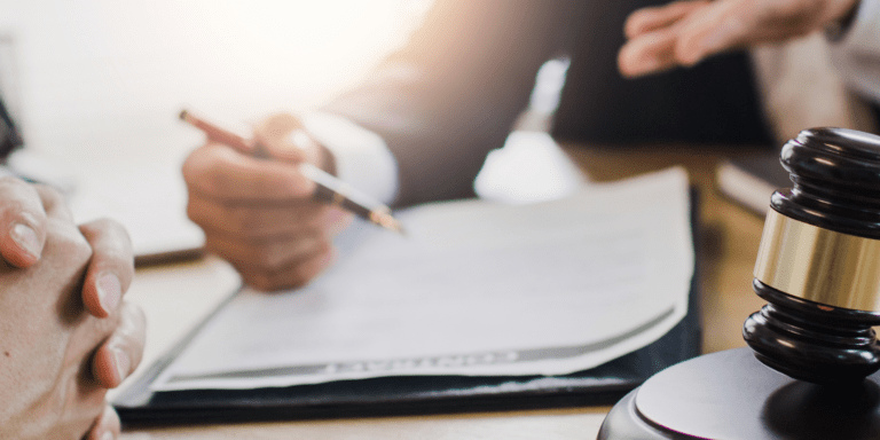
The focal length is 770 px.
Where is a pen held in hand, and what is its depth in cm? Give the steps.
Pixel: (311, 172)
Edge pixels: (180, 112), (402, 227)
Size in the image = √((402 - 180)² + (227 - 112)²) = 250 px
Physical size ≈ 14.6 cm
Distance from the camera = focal length × physical size / size in the image = 770 × 14.6 / 250 = 45.0 cm
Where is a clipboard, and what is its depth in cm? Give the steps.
Pixel: (415, 385)
Edge pixels: (122, 417), (699, 353)
Size in the image = √((699 - 122)² + (417 - 353)²) = 581 px
Physical size ≈ 22.2 cm
Distance from the camera = focal length × physical size / size in the image = 770 × 22.2 / 581 = 29.4 cm
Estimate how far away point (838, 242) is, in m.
0.227
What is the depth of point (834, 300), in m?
0.231
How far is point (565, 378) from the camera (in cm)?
28.9
